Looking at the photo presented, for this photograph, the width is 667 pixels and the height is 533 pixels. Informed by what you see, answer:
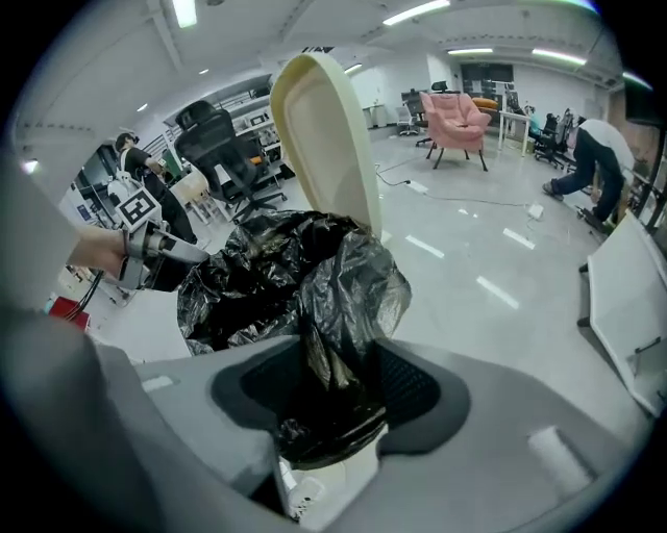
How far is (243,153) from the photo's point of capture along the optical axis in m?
1.01

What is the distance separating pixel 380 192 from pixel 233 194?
49.40 inches

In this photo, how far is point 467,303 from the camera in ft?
1.59

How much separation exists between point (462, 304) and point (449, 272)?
0.514 ft

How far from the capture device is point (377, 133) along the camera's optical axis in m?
3.76

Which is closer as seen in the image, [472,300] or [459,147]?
[472,300]

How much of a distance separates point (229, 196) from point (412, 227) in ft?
4.69

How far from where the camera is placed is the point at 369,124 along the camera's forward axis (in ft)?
14.62

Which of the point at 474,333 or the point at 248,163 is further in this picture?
the point at 248,163

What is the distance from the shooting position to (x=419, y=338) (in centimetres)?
46.3

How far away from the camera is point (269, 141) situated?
9.275 feet

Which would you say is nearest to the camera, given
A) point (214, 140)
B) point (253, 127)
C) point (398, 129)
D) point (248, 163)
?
point (214, 140)

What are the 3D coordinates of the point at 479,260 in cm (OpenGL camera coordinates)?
(66.0, 1.3, -57.9)

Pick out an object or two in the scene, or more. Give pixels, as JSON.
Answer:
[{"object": "bag", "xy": [313, 302]}, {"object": "bent-over person", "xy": [594, 156]}, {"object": "pink armchair", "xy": [459, 121]}]

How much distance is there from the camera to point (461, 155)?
1642 millimetres

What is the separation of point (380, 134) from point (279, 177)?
3440mm

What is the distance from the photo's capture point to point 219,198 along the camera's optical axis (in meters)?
1.12

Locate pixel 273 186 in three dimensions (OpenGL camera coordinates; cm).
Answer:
(-103.4, 126.4, -233.8)
